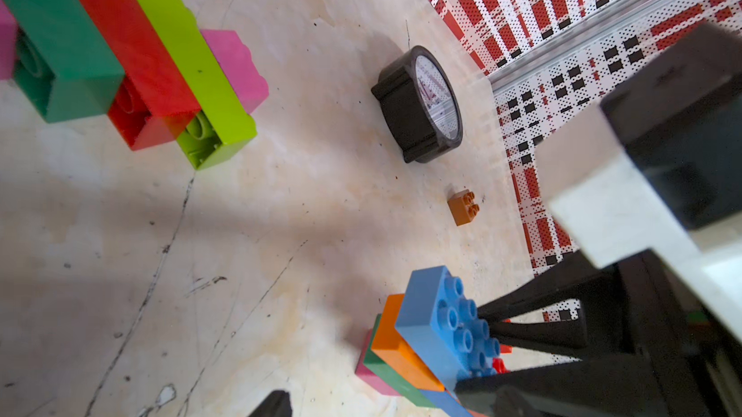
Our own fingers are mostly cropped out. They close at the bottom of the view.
Need depth of the brown block near (463, 207) from the camera. 36.2 cm
How far do the fingertips need to slide left or right to match up with the brown block near (463, 207)? 8.7 cm right
